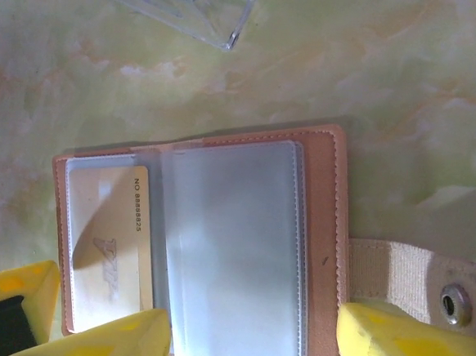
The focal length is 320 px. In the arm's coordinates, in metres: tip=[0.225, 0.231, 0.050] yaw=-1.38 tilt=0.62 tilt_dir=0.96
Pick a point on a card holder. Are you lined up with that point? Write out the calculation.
Card holder: at (318, 245)
Where the gripper would land if it went straight down: (289, 290)
Offset right in the image ≈ 0.010 m
Offset up in the image ≈ 0.017 m
Image right, in the arm's axes = (cos(yaw), sin(yaw)) = (cos(-1.38), sin(-1.38)) = (0.190, -0.982)
Image up, in the arm's axes = (-sin(yaw), cos(yaw)) = (0.982, 0.190)
Move = offset right * image right + offset up * image up = 0.010 * (0.190, -0.982) + 0.017 * (0.982, 0.190) = (0.019, -0.007) m
Goal = tip + move = (0.225, 0.231) + (0.019, -0.007) = (0.244, 0.224) m
Distance to move = sqrt(0.019^2 + (-0.007)^2) = 0.02025 m
Lined up (within 0.02 m)? 0.02025 >= 0.02, so no
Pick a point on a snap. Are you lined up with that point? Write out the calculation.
Snap: at (455, 305)
Where the gripper would land if it went straight down: (289, 290)
Offset right in the image ≈ 0.054 m
Offset up in the image ≈ 0.000 m
Image right, in the arm's axes = (cos(yaw), sin(yaw)) = (cos(-1.38), sin(-1.38)) = (0.190, -0.982)
Image up, in the arm's axes = (-sin(yaw), cos(yaw)) = (0.982, 0.190)
Move = offset right * image right + offset up * image up = 0.054 * (0.190, -0.982) + 0.000 * (0.982, 0.190) = (0.010, -0.053) m
Goal = tip + move = (0.225, 0.231) + (0.010, -0.053) = (0.235, 0.178) m
Distance to move = sqrt(0.010^2 + (-0.053)^2) = 0.054 m
Lined up (within 0.02 m)? 0.054 >= 0.02, so no
